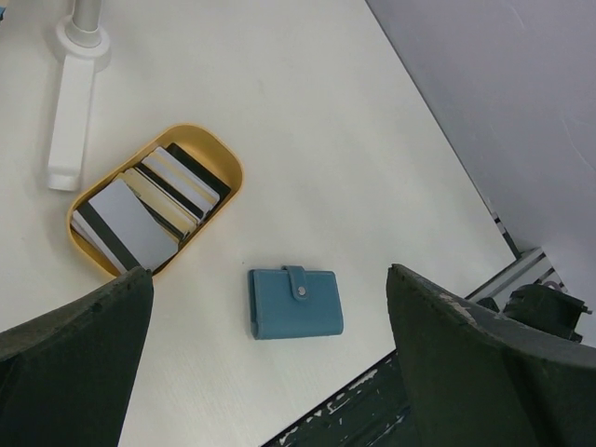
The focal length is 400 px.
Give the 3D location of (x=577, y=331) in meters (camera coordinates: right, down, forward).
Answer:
(0.296, 0.114, 0.441)

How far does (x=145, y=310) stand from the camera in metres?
0.14

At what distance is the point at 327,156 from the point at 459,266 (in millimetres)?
264

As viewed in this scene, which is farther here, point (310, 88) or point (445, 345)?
point (310, 88)

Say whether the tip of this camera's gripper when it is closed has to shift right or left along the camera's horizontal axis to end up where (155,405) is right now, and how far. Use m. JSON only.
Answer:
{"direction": "left", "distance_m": 0.117}

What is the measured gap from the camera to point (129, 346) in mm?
119

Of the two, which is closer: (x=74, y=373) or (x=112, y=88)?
(x=74, y=373)

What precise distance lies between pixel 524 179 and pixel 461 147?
0.418 feet

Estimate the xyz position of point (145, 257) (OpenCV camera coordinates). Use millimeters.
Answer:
(-140, 31, 361)

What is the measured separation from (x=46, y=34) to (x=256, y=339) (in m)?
0.41

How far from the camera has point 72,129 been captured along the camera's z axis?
387 mm

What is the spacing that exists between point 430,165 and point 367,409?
40.6 cm

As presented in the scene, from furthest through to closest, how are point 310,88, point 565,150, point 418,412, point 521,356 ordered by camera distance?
point 565,150 → point 310,88 → point 418,412 → point 521,356

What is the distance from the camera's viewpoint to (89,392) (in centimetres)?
9.3

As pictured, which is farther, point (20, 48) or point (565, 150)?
point (565, 150)

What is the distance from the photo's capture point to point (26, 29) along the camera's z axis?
0.42m

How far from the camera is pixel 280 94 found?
0.57 meters

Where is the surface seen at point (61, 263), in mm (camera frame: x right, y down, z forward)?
(-218, 37, 356)

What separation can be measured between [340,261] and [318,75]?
0.988 feet

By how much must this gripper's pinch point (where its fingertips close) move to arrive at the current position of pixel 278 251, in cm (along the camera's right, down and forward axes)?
(-1.2, 1.5, 32.7)

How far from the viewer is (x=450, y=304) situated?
10.3cm

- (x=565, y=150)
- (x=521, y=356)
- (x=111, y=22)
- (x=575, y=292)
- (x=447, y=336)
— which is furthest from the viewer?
(x=575, y=292)

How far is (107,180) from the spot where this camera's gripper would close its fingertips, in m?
0.28

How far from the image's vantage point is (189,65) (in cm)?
51.3

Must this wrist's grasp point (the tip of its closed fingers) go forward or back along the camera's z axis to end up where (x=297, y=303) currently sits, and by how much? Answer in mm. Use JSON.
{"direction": "forward", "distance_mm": 289}

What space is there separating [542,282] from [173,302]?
0.63 metres

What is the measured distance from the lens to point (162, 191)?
0.40 meters
